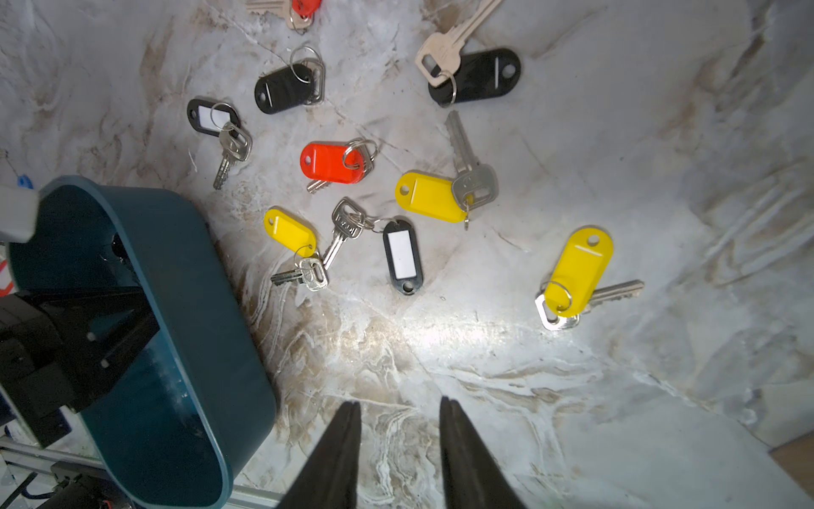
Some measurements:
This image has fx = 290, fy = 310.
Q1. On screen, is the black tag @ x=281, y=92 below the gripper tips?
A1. No.

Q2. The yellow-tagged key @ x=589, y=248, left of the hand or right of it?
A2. I'm going with right.

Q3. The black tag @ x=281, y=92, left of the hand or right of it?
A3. I'm going with left.

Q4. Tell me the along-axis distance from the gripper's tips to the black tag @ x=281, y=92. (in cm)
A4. I'd say 15.2 centimetres.

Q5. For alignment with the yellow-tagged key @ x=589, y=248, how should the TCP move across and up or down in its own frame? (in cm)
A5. It's 10.1 centimetres to the right and 2.1 centimetres up.

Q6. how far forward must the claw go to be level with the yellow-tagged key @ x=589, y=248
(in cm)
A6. Something like 7.8 centimetres.

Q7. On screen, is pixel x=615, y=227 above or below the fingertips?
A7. Pixel x=615, y=227 appears above the fingertips in the 2D image.

